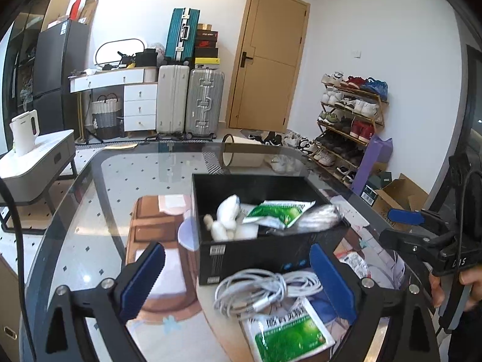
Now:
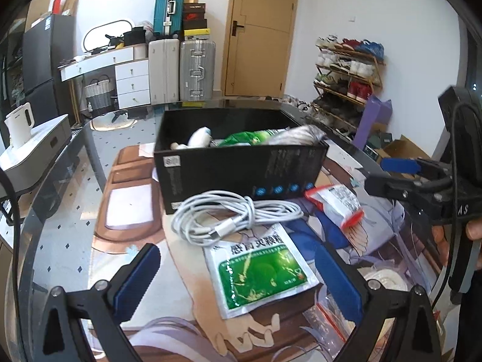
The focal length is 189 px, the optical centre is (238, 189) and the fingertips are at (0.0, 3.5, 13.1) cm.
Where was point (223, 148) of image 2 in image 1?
[261, 237]
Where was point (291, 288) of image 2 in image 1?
[314, 349]
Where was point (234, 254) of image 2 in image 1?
[270, 326]
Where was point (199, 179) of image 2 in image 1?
[236, 259]
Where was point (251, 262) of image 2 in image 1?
[284, 332]
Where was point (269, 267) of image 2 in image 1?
[297, 334]
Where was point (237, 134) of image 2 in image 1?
[267, 208]
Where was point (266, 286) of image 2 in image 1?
[295, 350]
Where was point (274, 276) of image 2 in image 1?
[301, 341]
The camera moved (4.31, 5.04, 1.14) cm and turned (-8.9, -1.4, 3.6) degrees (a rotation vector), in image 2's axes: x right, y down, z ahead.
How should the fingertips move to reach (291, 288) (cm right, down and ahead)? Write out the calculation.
In image 1: (314, 349)
Lens distortion: too large to triangulate
Estimated depth ≈ 12.9 cm
Right of the camera ≈ 4.2 cm
Down from the camera ≈ 7.8 cm
Offset = (right, down, depth) − fingertips = (4.2, 7.8, 12.9) − (0.0, 3.5, 13.1) = (4.2, 4.3, -0.2) cm
Would closing now pinch that exact spot? no
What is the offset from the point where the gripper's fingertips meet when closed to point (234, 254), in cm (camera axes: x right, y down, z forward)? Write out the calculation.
In image 1: (270, 326)
Lens distortion: too large to triangulate
Estimated depth ≈ 14.6 cm
Right of the camera ≈ -0.3 cm
Down from the camera ≈ 5.2 cm
Offset = (right, down, depth) − fingertips = (-0.3, 5.2, 14.6) − (0.0, 3.5, 13.1) = (-0.3, 1.7, 1.5) cm
Would closing now pinch that exact spot? no
